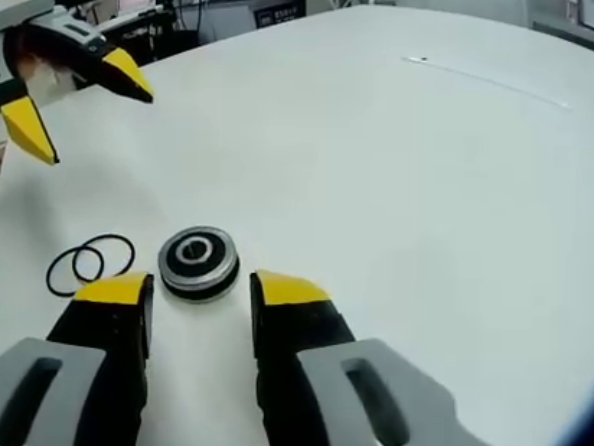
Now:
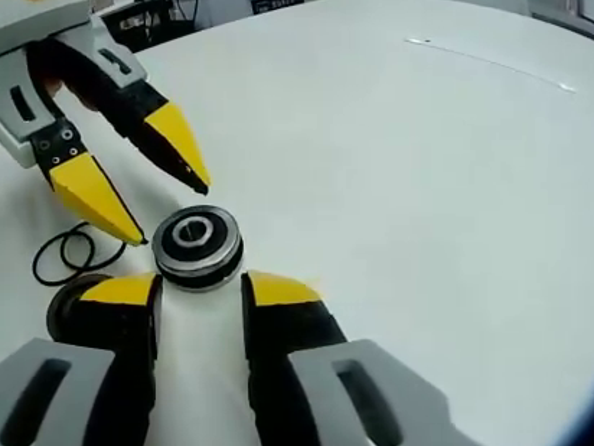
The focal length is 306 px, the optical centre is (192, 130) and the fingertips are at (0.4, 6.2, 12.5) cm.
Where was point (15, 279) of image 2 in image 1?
[28, 290]
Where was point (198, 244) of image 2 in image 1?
[199, 262]
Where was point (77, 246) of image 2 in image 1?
[87, 260]
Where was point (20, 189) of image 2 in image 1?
[32, 202]
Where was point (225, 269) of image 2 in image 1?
[223, 283]
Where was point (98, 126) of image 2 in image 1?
[103, 136]
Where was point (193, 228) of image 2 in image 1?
[195, 247]
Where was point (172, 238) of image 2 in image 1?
[175, 256]
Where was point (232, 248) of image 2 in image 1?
[230, 265]
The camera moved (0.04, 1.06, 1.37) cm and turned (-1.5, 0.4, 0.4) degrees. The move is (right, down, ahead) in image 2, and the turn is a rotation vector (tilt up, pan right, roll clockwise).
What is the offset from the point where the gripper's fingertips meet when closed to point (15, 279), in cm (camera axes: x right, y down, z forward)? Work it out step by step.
Same point in image 1: (28, 290)
Lens distortion: too large to triangulate
Estimated depth ≈ 15.3 cm
Right of the camera ≈ -11.2 cm
Down from the camera ≈ 9.4 cm
From the fingertips = (right, down, depth) − fingertips = (-11.2, 9.4, 15.3) − (0.4, 6.2, 12.5) = (-11.6, 3.2, 2.8) cm
Between the fingers? no
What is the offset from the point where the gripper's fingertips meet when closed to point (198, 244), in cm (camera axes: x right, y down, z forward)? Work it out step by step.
Same point in image 1: (199, 262)
Lens distortion: small
Without the rotation = (199, 262) rotated by (1.5, -0.4, -0.4) degrees = (198, 253)
Disparity in y = 253 − 244 = 9 px, too small to triangulate
Estimated depth ≈ 13.2 cm
Right of the camera ≈ 0.3 cm
Down from the camera ≈ 5.2 cm
From the fingertips = (right, down, depth) − fingertips = (0.3, 5.2, 13.2) − (0.4, 6.2, 12.5) = (-0.1, -1.0, 0.7) cm
Between the fingers? maybe
